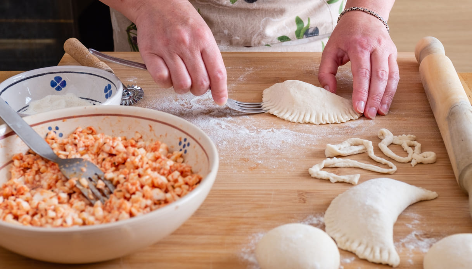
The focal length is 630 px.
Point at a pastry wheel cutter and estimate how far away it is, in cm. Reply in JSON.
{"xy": [95, 62], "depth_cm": 68.5}
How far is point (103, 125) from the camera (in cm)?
55.2
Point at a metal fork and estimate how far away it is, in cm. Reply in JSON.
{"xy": [142, 67], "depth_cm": 67.0}
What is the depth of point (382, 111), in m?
0.663
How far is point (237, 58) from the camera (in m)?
0.786
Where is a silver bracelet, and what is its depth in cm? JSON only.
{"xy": [365, 12], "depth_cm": 72.6}
